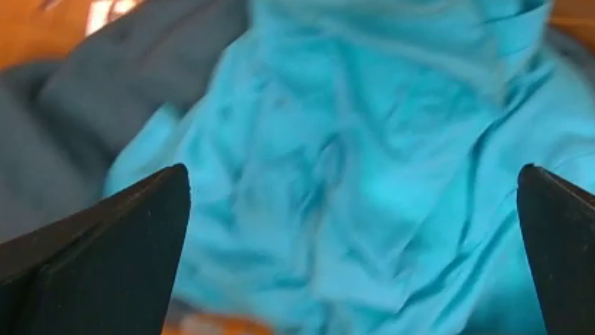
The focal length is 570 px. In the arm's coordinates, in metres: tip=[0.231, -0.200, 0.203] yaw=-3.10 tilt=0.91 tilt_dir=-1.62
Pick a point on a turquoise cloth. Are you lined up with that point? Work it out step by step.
Turquoise cloth: at (356, 141)
Going straight down, the gripper lands at: (325, 159)
Error right in the picture: about 0.013 m
Error up in the picture: about 0.008 m
Picture right, in the arm's axes = (cos(yaw), sin(yaw)) = (cos(-3.10), sin(-3.10)) = (-0.999, -0.042)
Picture up, in the arm's axes = (-sin(yaw), cos(yaw)) = (0.042, -0.999)
Move = error right * picture right + error up * picture up = 0.013 * (-0.999, -0.042) + 0.008 * (0.042, -0.999) = (-0.013, -0.009) m
Target = tip + move = (0.231, -0.200) + (-0.013, -0.009) = (0.218, -0.209) m
Length of the move = sqrt((-0.013)^2 + (-0.009)^2) = 0.016 m
Lined up (within 0.02 m)? 0.016 < 0.02, so yes
